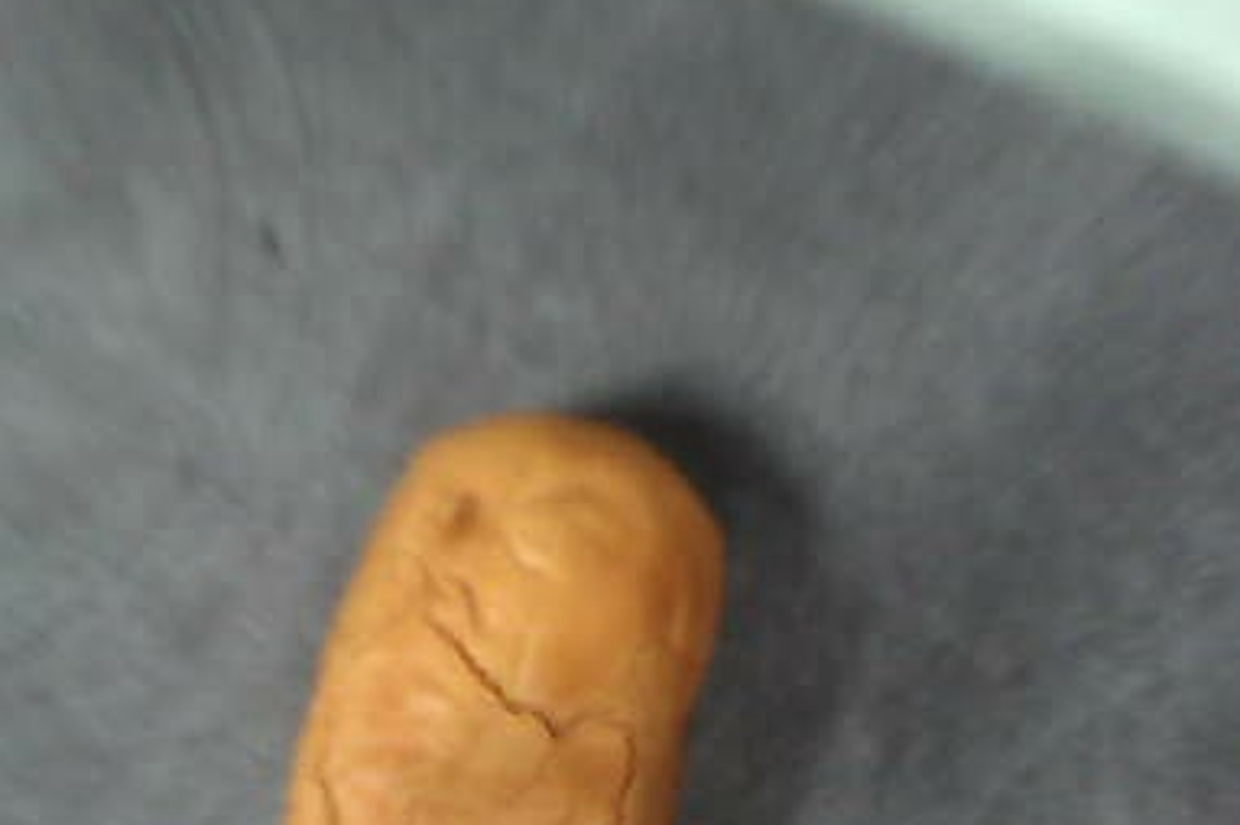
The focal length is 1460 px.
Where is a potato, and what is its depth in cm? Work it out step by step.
Pixel: (491, 761)
Edges: (305, 720), (672, 806)
Size in the image = sqrt((672 - 305)^2 + (806 - 720)^2) = 377 px
True size ≈ 4.6 cm
Depth = focal length * true size / size in the image = 1460 * 4.6 / 377 = 17.8 cm
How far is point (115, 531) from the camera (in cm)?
24.4
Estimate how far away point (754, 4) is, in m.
0.21
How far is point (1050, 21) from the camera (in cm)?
15.7
